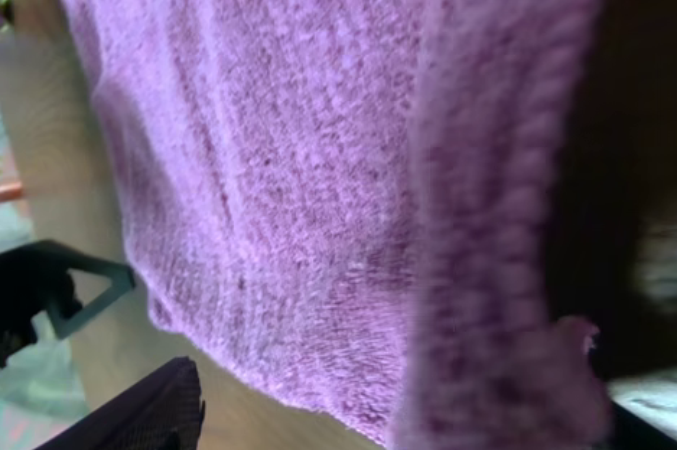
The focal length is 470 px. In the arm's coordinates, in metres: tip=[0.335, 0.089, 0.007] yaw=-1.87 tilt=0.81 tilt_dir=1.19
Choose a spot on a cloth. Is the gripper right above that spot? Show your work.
Cloth: pixel (329, 98)
Spot straight below the gripper: (435, 339)
Offset right in the image ≈ -0.037 m
Offset up in the image ≈ 0.052 m
Image right, in the arm's axes = (cos(yaw), sin(yaw)) = (cos(-1.87), sin(-1.87)) = (-0.295, -0.956)
Image up, in the arm's axes = (-sin(yaw), cos(yaw)) = (0.956, -0.295)
Move = offset right * image right + offset up * image up = -0.037 * (-0.295, -0.956) + 0.052 * (0.956, -0.295) = (0.061, 0.020) m
New position = tip + move = (0.335, 0.089) + (0.061, 0.020) = (0.396, 0.109) m
Distance to move = sqrt(0.061^2 + 0.020^2) = 0.064 m
Lined up (within 0.02 m)? 0.064 >= 0.02, so no
